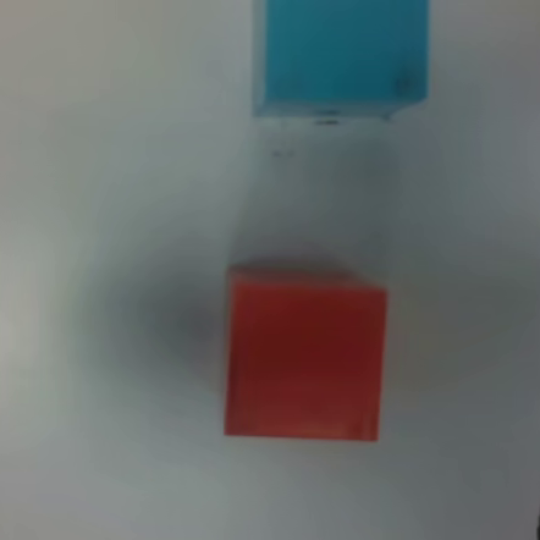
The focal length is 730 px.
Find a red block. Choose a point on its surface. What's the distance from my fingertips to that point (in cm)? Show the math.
Where the fingertips would meet: pixel (249, 486), depth ~ 12.0 cm
Red block: pixel (306, 354), depth ~ 17.8 cm
Forward = object depth - fingertip depth = 17.8 - 12.0 = 5.8 cm
Right of the fingertips ~ 1.6 cm
Down from the fingertips ~ -1.7 cm
Distance = sqrt(forward**2 + right**2 + down**2) = sqrt(5.8**2 + 1.6**2 + (-1.7)**2) = 6.3 cm
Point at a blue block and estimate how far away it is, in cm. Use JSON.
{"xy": [340, 55], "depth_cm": 17.1}
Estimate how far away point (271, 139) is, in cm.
20.7
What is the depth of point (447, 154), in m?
0.209
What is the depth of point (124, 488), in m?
0.213
